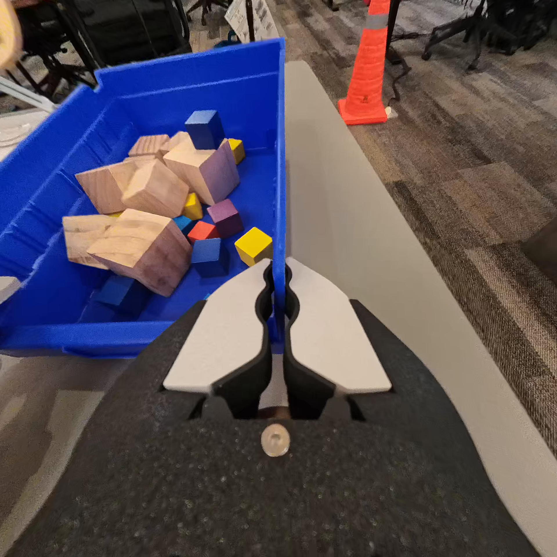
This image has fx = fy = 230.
Is pixel x=388, y=187 farther from the camera than pixel x=166, y=281? Return a boolean.
True
what is distance of pixel x=203, y=146 to the camera
Tell me briefly.
Roughly 0.23 meters.
Is distance camera to pixel x=43, y=179 smaller than 0.34 meters? Return a boolean.
True
Hey, which is nearer the camera, pixel x=532, y=50 or pixel x=25, y=9? Tell me briefly.
Pixel x=25, y=9 is closest.
How far away does pixel x=403, y=120 sit from the point where this was shot? Tell me briefly.
The camera is 1.55 meters from pixel x=403, y=120.
Measure the straight-line distance from pixel x=403, y=120 to pixel x=43, y=179. Tell me briefly.
Best guess: 1.96 meters.
